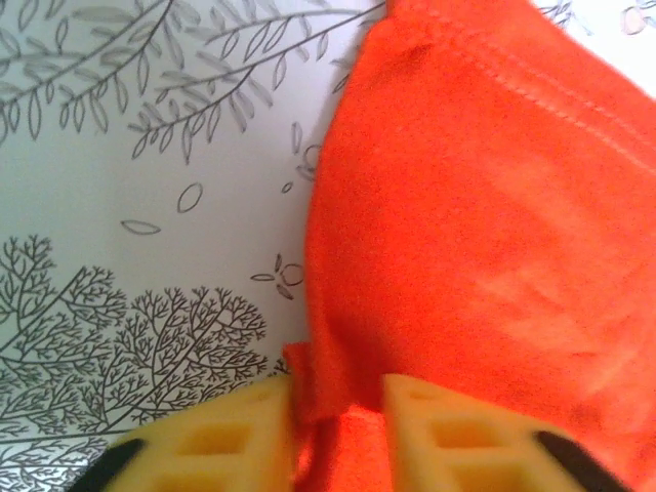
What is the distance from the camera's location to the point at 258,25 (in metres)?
0.09

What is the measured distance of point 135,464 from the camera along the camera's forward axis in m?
0.06

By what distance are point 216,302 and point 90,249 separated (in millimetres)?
29

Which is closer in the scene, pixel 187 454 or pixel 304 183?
pixel 187 454

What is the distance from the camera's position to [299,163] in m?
0.10

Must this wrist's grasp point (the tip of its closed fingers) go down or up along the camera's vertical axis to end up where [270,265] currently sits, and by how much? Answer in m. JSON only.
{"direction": "up", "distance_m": 0.030}

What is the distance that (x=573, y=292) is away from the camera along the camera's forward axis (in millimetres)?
118

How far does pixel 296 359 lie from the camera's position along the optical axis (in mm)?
98

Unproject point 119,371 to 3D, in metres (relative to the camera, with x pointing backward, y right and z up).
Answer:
(-0.089, -0.048, -0.028)

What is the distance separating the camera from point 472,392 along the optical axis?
112 mm

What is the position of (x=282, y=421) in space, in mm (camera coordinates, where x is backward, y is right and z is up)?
(-76, -9, -34)

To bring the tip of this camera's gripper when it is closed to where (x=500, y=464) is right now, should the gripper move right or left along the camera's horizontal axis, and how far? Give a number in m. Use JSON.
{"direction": "right", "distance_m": 0.023}

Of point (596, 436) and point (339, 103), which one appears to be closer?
point (339, 103)

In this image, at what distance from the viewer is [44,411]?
0.09 meters

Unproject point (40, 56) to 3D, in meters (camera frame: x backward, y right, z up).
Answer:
(-0.079, -0.058, 0.038)

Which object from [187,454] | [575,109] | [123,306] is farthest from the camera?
[575,109]

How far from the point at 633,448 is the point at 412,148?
0.416 ft

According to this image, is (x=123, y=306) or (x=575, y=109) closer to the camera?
(x=123, y=306)

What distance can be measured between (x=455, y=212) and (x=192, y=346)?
2.90 inches

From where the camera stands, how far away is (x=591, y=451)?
127mm

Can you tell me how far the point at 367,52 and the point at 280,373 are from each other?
0.265 feet

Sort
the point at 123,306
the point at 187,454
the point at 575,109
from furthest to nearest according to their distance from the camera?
the point at 575,109 > the point at 123,306 > the point at 187,454

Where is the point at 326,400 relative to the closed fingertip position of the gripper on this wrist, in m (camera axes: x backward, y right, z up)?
(-0.002, -0.003, -0.003)

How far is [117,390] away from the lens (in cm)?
8.9

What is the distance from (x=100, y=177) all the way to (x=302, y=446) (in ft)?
0.26

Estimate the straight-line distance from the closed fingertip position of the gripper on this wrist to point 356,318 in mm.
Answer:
18

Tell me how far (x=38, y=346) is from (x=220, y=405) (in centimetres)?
4.3
